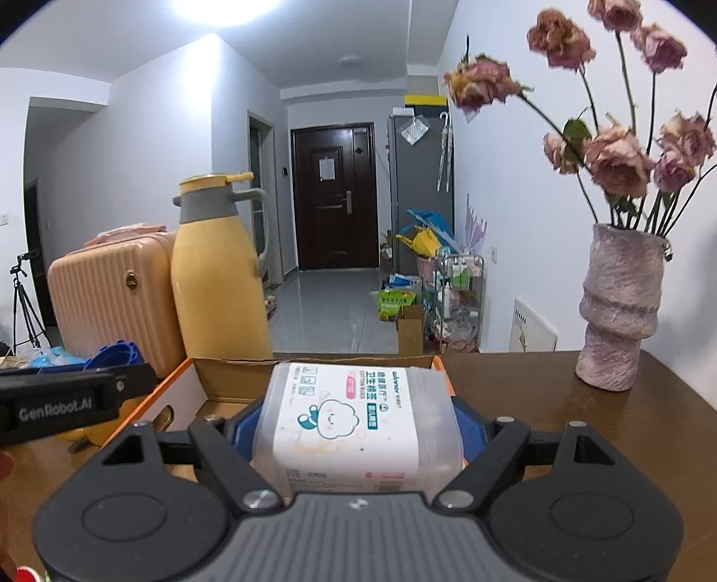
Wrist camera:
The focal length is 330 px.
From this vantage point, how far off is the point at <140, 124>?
2.20 m
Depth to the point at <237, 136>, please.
2.77 m
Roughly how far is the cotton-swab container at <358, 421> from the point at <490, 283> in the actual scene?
1.86 m
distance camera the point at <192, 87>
2.08 m
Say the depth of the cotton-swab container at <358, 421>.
0.12 m
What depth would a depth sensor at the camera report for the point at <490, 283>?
1.80 m
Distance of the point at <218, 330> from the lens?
0.45 m
